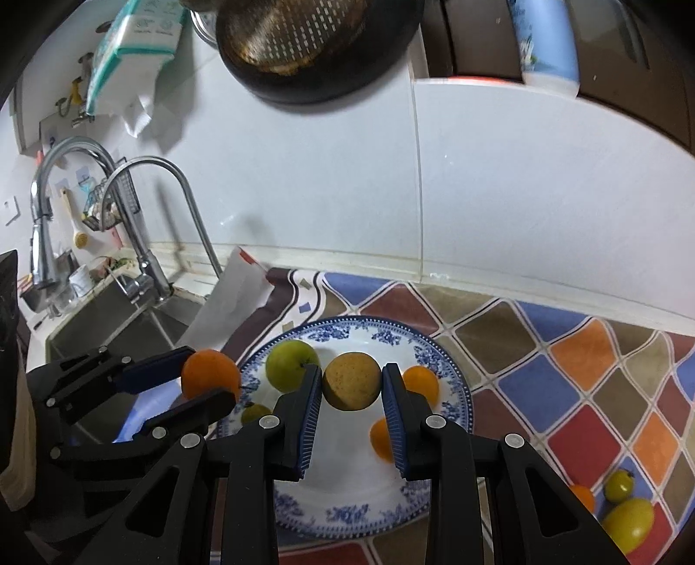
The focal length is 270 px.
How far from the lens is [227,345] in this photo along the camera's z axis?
0.294m

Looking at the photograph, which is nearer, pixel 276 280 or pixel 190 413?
pixel 190 413

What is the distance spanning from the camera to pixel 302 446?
0.074 metres

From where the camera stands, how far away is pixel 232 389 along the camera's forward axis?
136mm

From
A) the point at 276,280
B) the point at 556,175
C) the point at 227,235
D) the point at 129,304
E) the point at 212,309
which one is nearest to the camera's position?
the point at 556,175

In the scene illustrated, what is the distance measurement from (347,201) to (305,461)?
254 mm

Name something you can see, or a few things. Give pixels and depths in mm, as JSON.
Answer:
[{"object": "yellow-brown fruit", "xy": [352, 380], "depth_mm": 112}]

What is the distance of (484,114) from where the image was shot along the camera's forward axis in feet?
0.531

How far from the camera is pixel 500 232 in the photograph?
22.0cm

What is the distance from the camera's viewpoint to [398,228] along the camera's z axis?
0.269m

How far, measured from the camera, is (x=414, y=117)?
19.0 cm

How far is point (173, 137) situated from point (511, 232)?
500 mm

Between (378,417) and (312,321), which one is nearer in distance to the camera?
(378,417)

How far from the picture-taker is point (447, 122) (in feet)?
0.595

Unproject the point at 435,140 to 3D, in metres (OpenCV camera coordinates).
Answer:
(0.074, -0.138, 0.196)

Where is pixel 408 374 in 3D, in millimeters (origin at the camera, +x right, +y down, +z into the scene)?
(46, 60, 205)

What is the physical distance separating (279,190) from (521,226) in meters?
0.271
